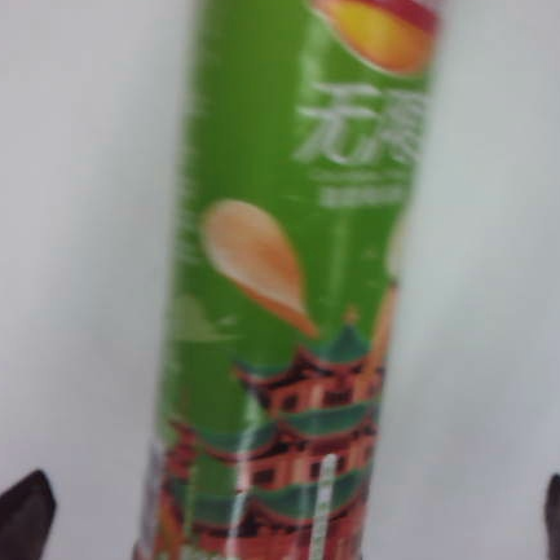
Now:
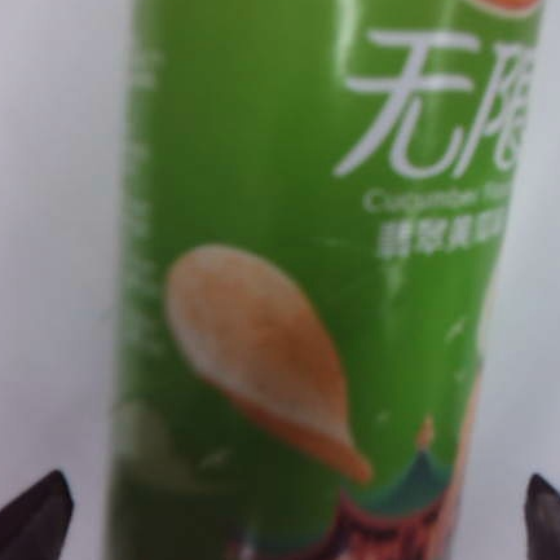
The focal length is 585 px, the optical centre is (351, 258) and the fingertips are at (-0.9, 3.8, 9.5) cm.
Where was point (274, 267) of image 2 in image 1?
[262, 211]
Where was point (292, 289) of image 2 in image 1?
[272, 223]
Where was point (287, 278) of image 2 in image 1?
[269, 217]
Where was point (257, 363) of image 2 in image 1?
[252, 265]
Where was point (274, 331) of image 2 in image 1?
[262, 247]
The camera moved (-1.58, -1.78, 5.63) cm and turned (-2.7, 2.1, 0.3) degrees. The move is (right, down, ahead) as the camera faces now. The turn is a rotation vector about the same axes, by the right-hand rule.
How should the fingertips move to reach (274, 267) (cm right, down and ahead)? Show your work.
In image 1: (262, 211)
Lens distortion: small
Without the rotation = (262, 211) rotated by (2.7, -2.1, -0.3) degrees = (239, 183)
Parallax in y = 183 − 267 = -84 px
Pixels from centre = 183 − 258 = -75 px
Depth = (focal length × move down − pixels from centre × move ahead) ÷ parallax = (585 × (-1.78) − (-75) × 5.63) ÷ (-84) = (-1041.3 − (-422.25)) ÷ (-84) = -619.05 ÷ (-84) = 7.4 cm
Right of the camera = (x − centre x) × depth ÷ focal length = (274 − 351) × 7.4 ÷ 585 = -1.0 cm
Down from the camera = (y − centre y) × depth ÷ focal length = (267 − 258) × 7.4 ÷ 585 = 0.1 cm
Offset = (right, down, depth) − fingertips = (-1.0, 0.1, 7.4) − (-0.9, 3.8, 9.5) = (-0.1, -3.7, -2.1) cm
Between the fingers? no
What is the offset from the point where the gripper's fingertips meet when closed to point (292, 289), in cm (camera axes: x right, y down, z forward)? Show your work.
In image 1: (272, 223)
Lens distortion: small
Without the rotation = (272, 223) rotated by (2.7, -2.1, -0.3) degrees = (249, 195)
Parallax in y = 195 − 289 = -94 px
Pixels from centre = 195 − 258 = -63 px
Depth = (focal length × move down − pixels from centre × move ahead) ÷ parallax = (585 × (-1.78) − (-63) × 5.63) ÷ (-94) = (-1041.3 − (-354.69)) ÷ (-94) = -686.61 ÷ (-94) = 7.3 cm
Right of the camera = (x − centre x) × depth ÷ focal length = (292 − 351) × 7.3 ÷ 585 = -0.7 cm
Down from the camera = (y − centre y) × depth ÷ focal length = (289 − 258) × 7.3 ÷ 585 = 0.4 cm
Offset = (right, down, depth) − fingertips = (-0.7, 0.4, 7.3) − (-0.9, 3.8, 9.5) = (0.2, -3.4, -2.2) cm
Between the fingers? no
